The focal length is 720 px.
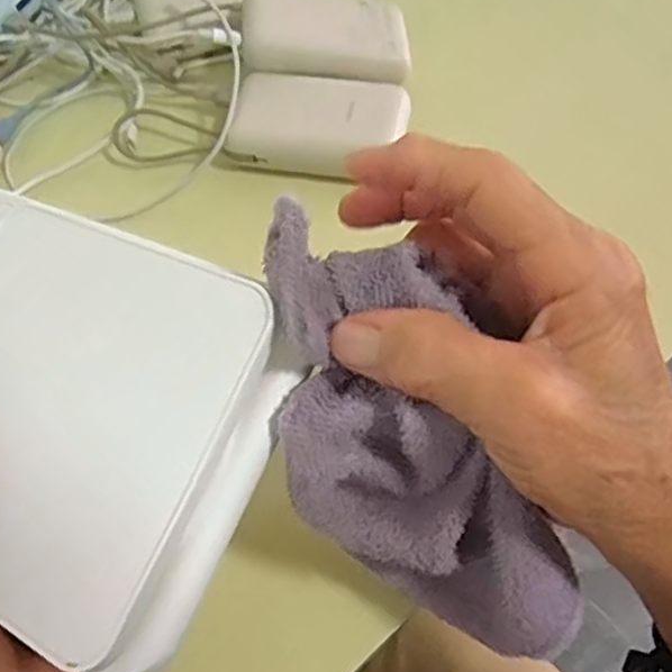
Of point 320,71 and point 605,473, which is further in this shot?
point 320,71

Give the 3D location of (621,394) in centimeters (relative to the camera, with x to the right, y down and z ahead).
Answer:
(7.6, 1.6, 19.5)

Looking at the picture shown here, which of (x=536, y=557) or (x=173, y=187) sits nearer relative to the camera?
(x=536, y=557)

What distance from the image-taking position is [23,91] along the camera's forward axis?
0.472m

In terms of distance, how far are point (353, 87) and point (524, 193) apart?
24.5cm

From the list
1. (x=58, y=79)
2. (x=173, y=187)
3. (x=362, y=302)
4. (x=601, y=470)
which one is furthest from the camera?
(x=58, y=79)

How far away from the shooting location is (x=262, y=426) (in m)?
0.227

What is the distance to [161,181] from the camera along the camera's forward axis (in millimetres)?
433

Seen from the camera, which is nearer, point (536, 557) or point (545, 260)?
point (545, 260)

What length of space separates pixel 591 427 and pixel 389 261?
0.076 metres

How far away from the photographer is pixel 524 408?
191mm

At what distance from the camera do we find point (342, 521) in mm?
251

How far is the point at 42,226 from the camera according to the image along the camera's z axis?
0.261m

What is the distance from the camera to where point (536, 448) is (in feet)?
0.631

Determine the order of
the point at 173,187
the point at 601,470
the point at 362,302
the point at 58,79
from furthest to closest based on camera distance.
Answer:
the point at 58,79, the point at 173,187, the point at 362,302, the point at 601,470

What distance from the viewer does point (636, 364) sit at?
0.655 feet

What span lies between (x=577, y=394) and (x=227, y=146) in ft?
0.934

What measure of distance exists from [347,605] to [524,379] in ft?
0.506

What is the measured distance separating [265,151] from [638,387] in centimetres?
27.3

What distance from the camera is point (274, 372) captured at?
0.229 metres

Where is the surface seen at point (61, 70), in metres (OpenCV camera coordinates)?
(-0.187, -0.181, 0.484)

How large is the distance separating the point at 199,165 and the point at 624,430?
313 millimetres

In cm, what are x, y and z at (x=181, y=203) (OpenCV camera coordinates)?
(-9.3, -7.9, 42.9)
